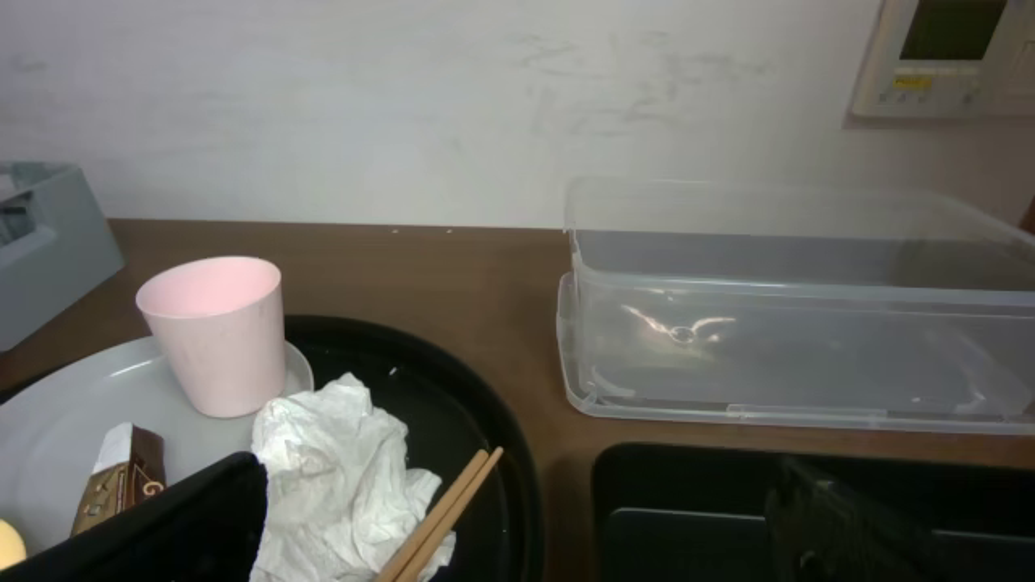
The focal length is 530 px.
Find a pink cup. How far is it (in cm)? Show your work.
Pixel: (238, 379)
Edges: (207, 259), (215, 416)
Size in the image = sqrt((215 - 207)**2 + (416 - 259)**2) = 157 px
True size ~ 10.0 cm
Depth = focal length * true size / size in the image = 530 * 10.0 / 157 = 33.8 cm
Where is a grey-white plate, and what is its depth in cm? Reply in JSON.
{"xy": [117, 388], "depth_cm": 35.2}
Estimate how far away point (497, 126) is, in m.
0.574
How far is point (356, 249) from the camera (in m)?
0.570
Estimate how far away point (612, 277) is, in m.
0.300
